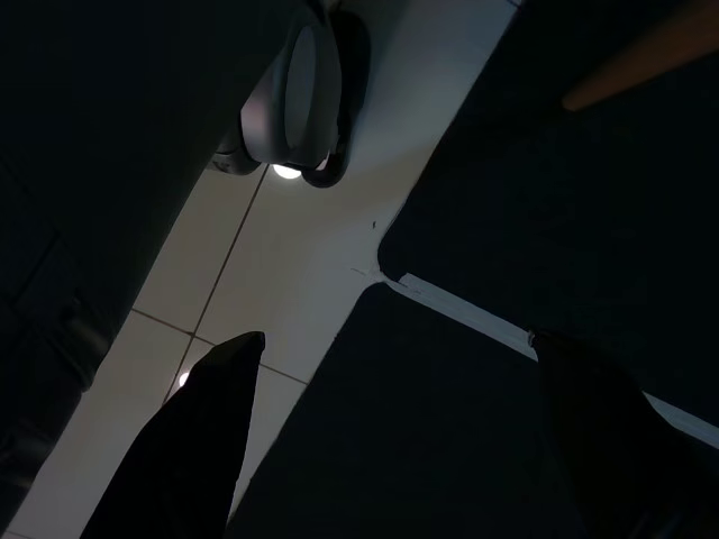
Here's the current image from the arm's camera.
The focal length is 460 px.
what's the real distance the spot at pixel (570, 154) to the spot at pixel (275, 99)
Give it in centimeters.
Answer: About 47.4 centimeters.
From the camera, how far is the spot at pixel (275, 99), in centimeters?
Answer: About 21.7 centimeters.
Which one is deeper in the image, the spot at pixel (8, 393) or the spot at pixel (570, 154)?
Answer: The spot at pixel (570, 154).
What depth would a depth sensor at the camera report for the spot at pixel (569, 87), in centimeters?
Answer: About 54.4 centimeters.
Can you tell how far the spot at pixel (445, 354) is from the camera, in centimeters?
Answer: About 68.4 centimeters.
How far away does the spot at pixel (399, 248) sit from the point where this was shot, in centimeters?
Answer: About 62.3 centimeters.
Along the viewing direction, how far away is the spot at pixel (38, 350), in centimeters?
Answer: About 10.4 centimeters.
